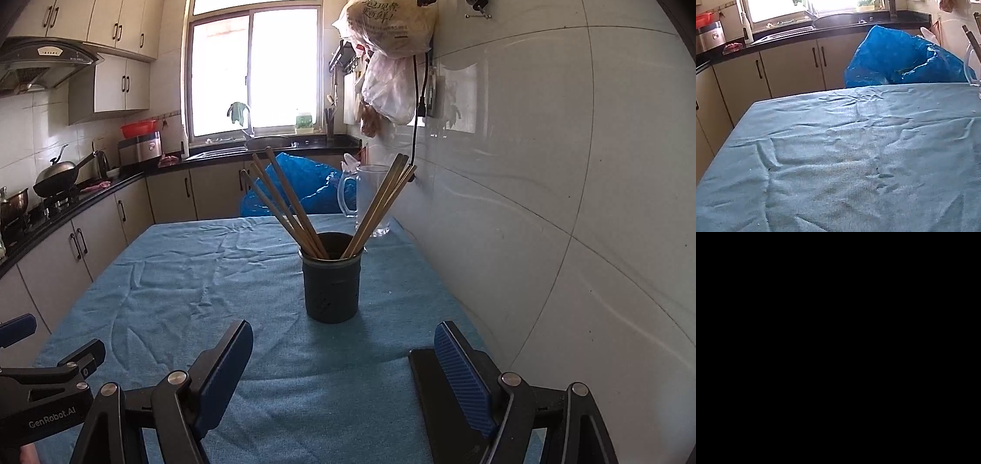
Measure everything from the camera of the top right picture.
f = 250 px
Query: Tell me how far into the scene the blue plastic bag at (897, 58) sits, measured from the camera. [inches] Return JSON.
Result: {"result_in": 35.8}
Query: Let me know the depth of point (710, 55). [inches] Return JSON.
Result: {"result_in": 61.0}
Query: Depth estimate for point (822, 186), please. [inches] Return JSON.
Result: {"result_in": 13.3}
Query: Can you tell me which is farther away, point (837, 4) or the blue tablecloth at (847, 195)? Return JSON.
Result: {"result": "point (837, 4)"}
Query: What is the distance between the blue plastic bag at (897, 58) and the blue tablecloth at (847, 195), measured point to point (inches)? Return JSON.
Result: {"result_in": 27.8}
